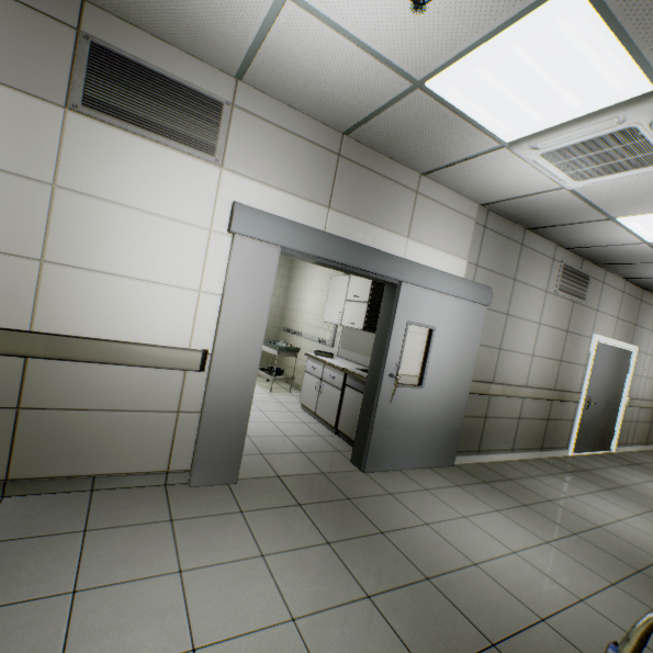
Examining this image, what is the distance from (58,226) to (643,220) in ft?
17.9

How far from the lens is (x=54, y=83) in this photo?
90.5 inches

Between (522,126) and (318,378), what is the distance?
3988 millimetres

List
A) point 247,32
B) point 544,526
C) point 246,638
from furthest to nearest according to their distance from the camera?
point 544,526, point 247,32, point 246,638

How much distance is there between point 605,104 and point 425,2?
54.6 inches

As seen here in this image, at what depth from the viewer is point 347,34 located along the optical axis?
2149mm

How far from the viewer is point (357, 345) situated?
5701mm

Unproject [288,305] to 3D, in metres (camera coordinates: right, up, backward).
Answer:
(-0.91, 0.49, -8.42)

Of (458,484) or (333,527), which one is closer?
(333,527)

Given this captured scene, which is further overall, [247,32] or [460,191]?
[460,191]

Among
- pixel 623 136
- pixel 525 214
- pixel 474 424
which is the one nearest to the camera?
pixel 623 136

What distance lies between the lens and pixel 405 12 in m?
1.90

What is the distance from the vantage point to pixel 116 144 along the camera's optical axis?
8.17 ft

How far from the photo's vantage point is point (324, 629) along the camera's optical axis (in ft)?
5.95

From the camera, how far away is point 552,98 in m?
2.29

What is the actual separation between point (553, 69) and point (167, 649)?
365 cm

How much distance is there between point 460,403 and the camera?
443cm

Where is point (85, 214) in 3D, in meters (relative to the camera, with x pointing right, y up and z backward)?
(-1.65, 0.76, -2.45)

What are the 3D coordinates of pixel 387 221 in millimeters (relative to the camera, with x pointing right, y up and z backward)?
(644, 1096, -3664)

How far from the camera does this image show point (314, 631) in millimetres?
1791

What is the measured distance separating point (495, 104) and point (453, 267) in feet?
6.44

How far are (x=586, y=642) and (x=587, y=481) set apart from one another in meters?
3.64

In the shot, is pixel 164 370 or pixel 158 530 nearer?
pixel 158 530
